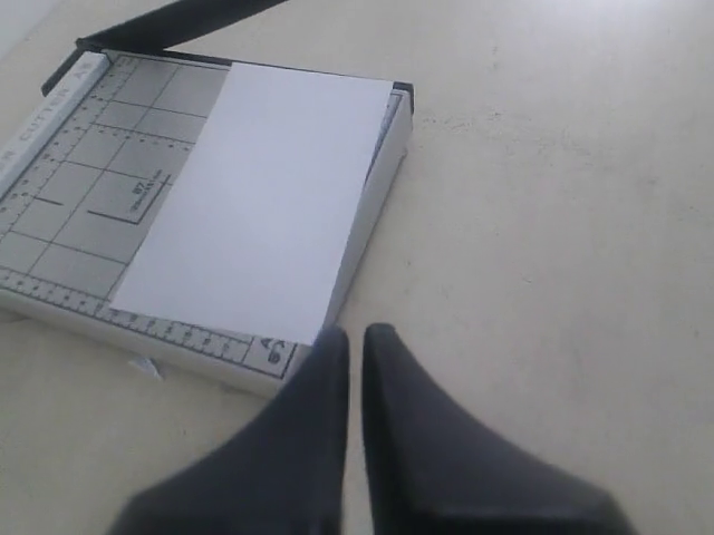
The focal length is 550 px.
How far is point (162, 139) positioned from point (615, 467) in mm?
286

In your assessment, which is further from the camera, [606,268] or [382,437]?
[606,268]

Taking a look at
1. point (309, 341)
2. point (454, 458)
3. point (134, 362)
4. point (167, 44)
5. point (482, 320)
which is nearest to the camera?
point (454, 458)

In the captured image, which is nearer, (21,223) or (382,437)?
(382,437)

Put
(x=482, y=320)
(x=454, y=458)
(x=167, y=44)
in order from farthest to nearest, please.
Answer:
(x=167, y=44) → (x=482, y=320) → (x=454, y=458)

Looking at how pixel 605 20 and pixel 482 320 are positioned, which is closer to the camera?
pixel 482 320

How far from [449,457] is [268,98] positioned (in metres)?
0.29

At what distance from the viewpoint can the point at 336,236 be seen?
0.27 m

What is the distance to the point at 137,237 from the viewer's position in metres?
0.29

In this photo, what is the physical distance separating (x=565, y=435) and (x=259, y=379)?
13.3 cm

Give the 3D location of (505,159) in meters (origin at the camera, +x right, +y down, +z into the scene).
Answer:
(0.089, -0.049, 0.324)

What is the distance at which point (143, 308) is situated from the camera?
0.26 m

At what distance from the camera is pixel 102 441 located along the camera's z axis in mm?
270

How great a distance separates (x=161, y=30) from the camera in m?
0.36

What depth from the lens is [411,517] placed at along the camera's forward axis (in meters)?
0.05

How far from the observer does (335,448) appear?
0.07m

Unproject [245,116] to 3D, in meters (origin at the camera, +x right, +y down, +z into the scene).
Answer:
(-0.064, -0.075, 0.326)

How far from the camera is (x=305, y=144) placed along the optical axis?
305 mm

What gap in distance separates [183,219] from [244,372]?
9.5 cm

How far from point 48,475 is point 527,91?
1.116 feet

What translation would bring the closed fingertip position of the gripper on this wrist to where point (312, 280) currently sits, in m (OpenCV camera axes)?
(-0.021, -0.014, 0.137)

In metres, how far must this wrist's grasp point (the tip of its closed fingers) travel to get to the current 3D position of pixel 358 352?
0.15

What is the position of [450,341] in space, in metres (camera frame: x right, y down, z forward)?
(0.046, 0.048, 0.267)

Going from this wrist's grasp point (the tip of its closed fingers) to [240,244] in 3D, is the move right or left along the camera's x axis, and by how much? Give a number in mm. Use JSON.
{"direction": "left", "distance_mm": 59}

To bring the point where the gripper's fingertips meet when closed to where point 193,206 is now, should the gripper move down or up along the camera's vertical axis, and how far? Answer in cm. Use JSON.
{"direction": "up", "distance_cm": 5.1}

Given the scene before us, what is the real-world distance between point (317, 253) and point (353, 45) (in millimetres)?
209

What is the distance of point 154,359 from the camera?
0.28 metres
